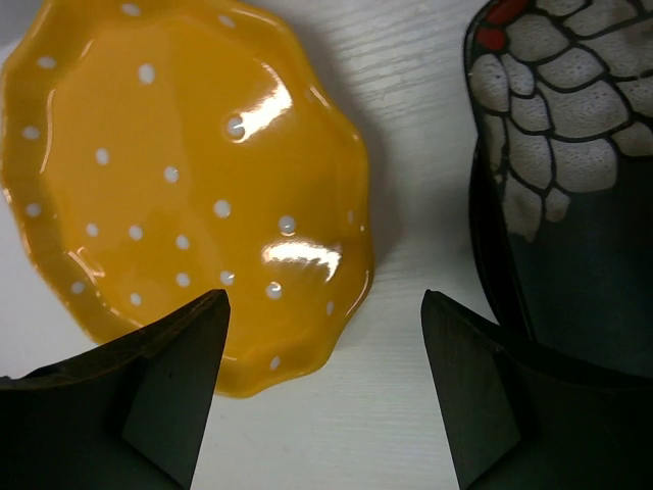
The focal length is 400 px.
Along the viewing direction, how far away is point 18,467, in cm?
Around 5.5 cm.

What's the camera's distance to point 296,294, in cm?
19.0 cm, roughly.

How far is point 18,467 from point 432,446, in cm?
roughly 19.6 cm

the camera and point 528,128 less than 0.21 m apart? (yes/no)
yes

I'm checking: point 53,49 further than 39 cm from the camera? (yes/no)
no

